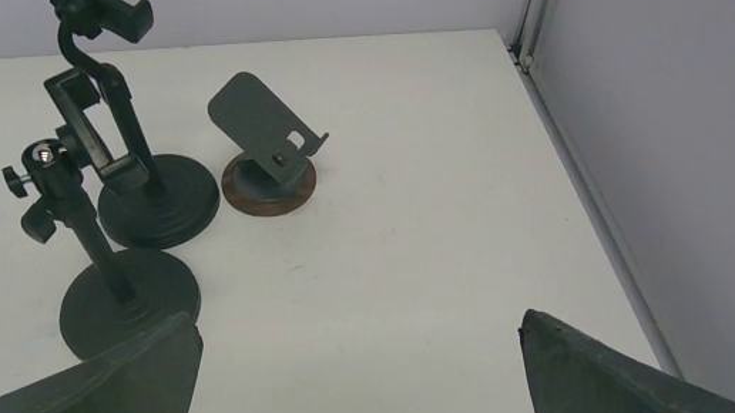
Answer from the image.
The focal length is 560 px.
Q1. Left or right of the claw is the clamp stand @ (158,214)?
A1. Left for the clamp stand @ (158,214).

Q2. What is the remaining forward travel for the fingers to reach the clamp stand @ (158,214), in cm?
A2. Roughly 27.2cm.

